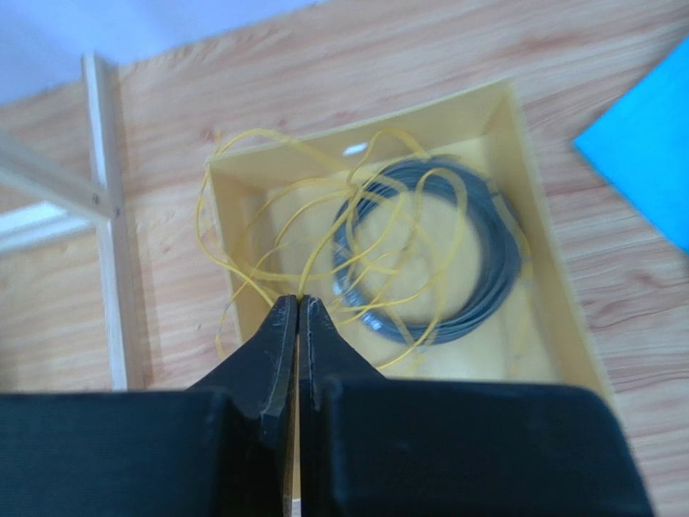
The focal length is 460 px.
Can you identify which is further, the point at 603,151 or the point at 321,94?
the point at 321,94

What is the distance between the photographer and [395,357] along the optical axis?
0.999ft

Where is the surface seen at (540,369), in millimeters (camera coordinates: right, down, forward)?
(118, 67, 295)

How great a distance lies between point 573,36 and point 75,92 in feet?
1.284

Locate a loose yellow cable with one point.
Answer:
(274, 215)

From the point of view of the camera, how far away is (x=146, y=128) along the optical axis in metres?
0.359

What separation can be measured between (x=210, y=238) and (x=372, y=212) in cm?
11.9

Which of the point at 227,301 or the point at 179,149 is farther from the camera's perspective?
the point at 179,149

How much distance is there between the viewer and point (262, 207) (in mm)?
333

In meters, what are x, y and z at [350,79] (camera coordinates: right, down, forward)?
(0.004, -0.135, 0.349)

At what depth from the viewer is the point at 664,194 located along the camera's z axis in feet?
0.999

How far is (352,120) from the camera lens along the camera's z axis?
0.342 metres

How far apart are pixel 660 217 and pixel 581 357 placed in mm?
115

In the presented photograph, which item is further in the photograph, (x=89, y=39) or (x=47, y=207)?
(x=89, y=39)

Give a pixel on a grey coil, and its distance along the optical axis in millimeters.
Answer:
(489, 248), 303 millimeters

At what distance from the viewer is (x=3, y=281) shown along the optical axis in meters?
0.344

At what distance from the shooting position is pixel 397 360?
0.300 meters

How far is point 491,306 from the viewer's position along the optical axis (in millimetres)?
294

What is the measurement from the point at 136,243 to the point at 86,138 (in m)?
0.107
